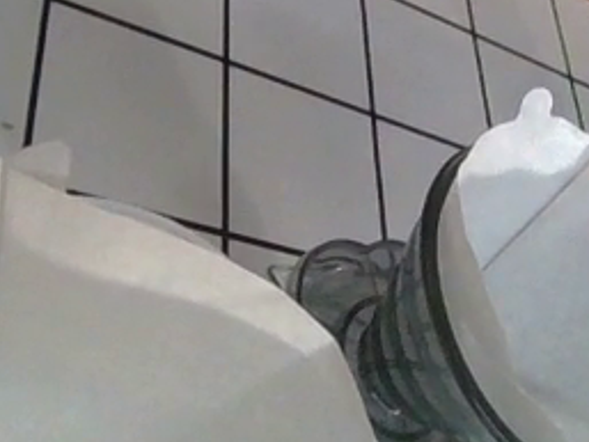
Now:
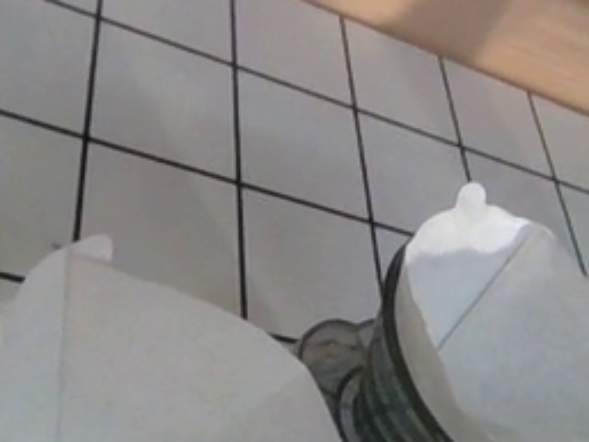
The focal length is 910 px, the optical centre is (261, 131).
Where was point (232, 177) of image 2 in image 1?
[219, 53]
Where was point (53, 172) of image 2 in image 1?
[6, 35]
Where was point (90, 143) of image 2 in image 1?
[52, 2]
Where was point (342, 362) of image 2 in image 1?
[348, 287]
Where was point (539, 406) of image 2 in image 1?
out of view
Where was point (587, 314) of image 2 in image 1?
out of view
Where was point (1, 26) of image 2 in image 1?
out of view
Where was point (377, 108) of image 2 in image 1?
out of view
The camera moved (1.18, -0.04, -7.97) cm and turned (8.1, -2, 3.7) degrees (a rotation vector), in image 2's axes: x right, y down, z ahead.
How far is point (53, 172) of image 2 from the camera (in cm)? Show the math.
Match in image 1: (6, 35)
Lens distortion: small
Without the rotation = (6, 35) rotated by (-8.1, 2, -3.7) degrees = (39, 180)
Shift in x = 39 - 53 = -14 px
Pixels from centre = 39 - 261 = -222 px
Depth = (focal length * move right - pixels from centre * move ahead) / shift = (910 * 1.18 - (-222) * (-7.97)) / (-14) = (1073.8 - 1769.34) / (-14) = -695.54 / (-14) = 49.7 cm
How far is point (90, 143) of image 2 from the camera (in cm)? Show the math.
Match in image 1: (52, 2)
Lens distortion: small
Without the rotation = (52, 2) rotated by (-8.1, 2, -3.7) degrees = (83, 144)
Shift in x = 83 - 90 = -7 px, too small to triangulate
Estimated depth ≈ 51.9 cm
